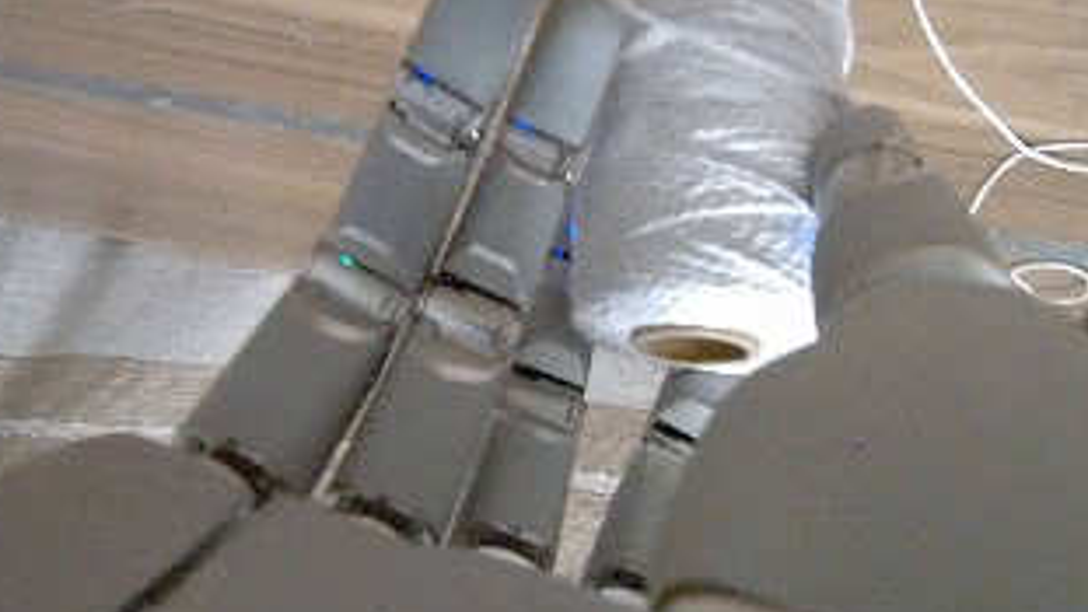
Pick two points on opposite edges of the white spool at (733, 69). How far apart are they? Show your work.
Real span ~ 3.0 cm
Edges: (620, 57), (836, 80)
Span in the image = sqrt((836 - 620)**2 + (80 - 57)**2) = 217 px
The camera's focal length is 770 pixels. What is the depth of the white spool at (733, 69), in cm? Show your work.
Depth = focal length * real span / span in the image = 770 * 3.0 / 217 = 10.6 cm
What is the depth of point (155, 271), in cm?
59.1
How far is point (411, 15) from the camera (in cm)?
23.5
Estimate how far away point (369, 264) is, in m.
0.104
